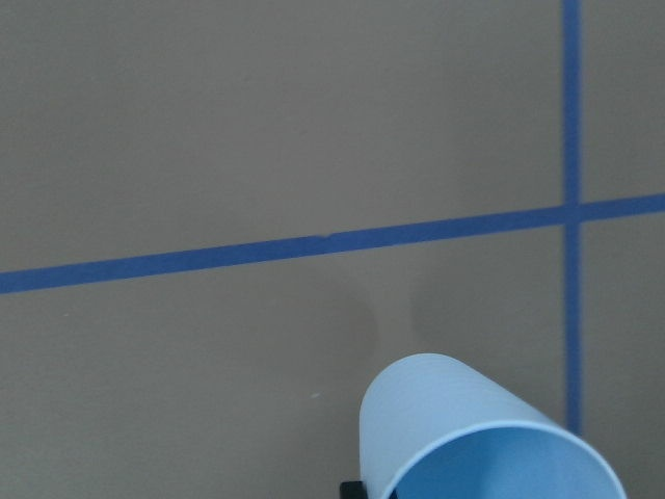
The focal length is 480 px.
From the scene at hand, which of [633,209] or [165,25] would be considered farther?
[633,209]

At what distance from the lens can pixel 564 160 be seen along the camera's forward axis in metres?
0.259

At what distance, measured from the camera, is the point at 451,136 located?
24.8 cm

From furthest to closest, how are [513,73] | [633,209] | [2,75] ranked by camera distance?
1. [633,209]
2. [513,73]
3. [2,75]

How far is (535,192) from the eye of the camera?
0.260 metres

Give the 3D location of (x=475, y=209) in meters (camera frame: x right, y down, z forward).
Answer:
(0.075, -0.022, 0.255)

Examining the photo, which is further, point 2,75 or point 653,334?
point 653,334

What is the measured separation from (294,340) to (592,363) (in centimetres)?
17.4

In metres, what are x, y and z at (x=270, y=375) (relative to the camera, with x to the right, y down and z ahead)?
(-0.032, 0.065, 0.252)

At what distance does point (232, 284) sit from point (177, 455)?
95mm

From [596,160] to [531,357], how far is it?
11.4cm

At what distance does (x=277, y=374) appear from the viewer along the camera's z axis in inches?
9.93

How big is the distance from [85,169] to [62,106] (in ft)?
0.098

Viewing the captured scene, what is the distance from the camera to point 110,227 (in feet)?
0.759

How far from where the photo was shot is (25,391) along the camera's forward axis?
0.775 feet

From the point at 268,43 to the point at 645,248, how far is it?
235mm

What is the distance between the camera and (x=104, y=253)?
23.3 cm

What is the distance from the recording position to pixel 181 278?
0.239 meters

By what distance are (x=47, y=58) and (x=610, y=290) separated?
31.3cm

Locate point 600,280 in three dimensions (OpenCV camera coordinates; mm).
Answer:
(151, 16, 273)

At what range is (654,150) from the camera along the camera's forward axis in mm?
266

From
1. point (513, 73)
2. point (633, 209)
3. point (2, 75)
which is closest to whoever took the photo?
point (2, 75)
